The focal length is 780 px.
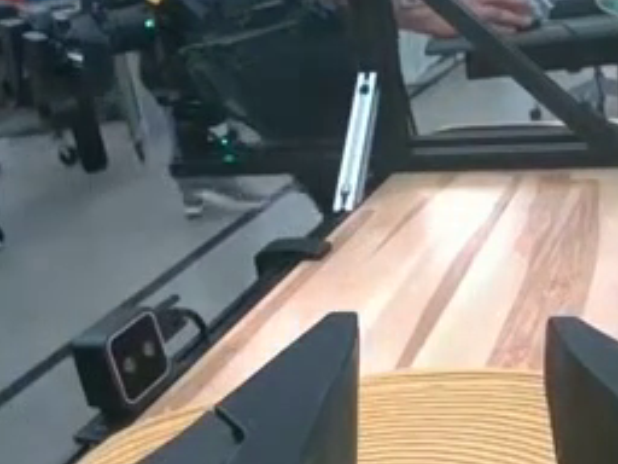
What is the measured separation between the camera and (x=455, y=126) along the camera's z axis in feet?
2.897

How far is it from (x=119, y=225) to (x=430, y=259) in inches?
126.07

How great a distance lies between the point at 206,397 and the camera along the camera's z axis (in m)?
0.473

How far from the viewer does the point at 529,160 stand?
76.9 centimetres

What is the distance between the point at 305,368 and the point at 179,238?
3.311m

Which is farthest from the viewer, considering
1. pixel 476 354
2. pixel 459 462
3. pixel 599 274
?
pixel 599 274

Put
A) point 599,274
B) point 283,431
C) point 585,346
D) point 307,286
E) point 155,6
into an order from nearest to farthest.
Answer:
point 283,431 < point 585,346 < point 599,274 < point 307,286 < point 155,6

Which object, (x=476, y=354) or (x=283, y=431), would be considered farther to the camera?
(x=476, y=354)

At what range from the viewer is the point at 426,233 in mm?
658

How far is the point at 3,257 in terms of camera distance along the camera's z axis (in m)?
3.495

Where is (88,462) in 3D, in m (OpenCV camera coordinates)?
(-0.115, 0.121, 0.426)

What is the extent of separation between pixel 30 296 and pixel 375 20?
256.4 cm

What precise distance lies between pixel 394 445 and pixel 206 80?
1.985ft

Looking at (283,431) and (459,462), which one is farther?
(459,462)

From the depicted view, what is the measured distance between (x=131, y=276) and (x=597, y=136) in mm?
2525

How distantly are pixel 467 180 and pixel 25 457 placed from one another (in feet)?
5.439

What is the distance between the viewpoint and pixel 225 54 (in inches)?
36.51

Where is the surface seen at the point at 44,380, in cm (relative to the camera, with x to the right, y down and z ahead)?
(-77.7, 43.9, 241.3)

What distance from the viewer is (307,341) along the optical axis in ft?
0.312

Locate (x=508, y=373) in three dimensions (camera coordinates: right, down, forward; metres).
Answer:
(0.112, 0.079, 0.436)

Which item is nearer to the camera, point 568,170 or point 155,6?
point 568,170

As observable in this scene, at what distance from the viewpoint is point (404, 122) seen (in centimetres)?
81.7

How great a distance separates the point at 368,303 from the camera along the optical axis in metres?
0.555
